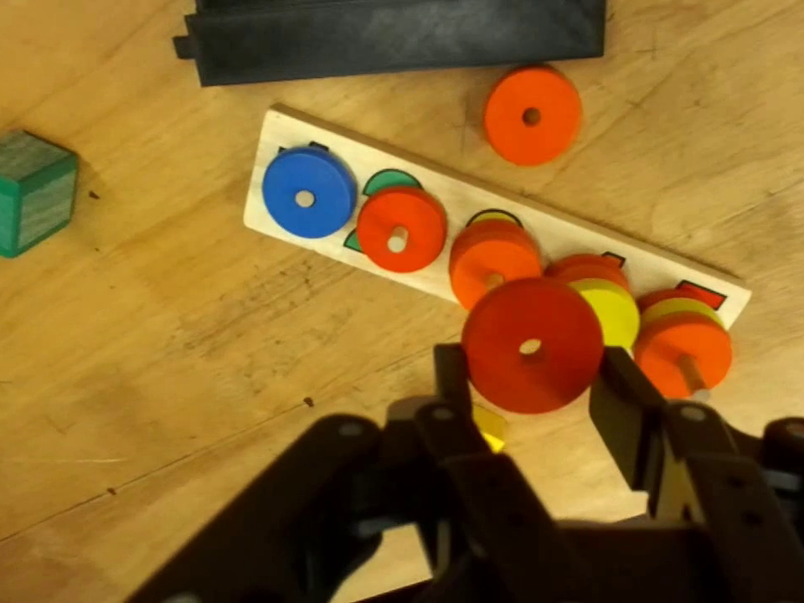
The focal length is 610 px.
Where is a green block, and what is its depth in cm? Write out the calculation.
Position in the image: (13, 172)
Opposite edges: (12, 257), (14, 132)
Apparent size = sqrt((14 - 12)^2 + (257 - 132)^2) = 125 px
Actual size ≈ 5.3 cm
Depth = focal length * actual size / apparent size = 610 * 5.3 / 125 = 25.9 cm
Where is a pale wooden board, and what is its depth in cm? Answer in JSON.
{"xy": [657, 269], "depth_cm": 26.2}
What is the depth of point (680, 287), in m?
0.264
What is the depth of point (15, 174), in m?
0.239
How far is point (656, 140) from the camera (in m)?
0.246
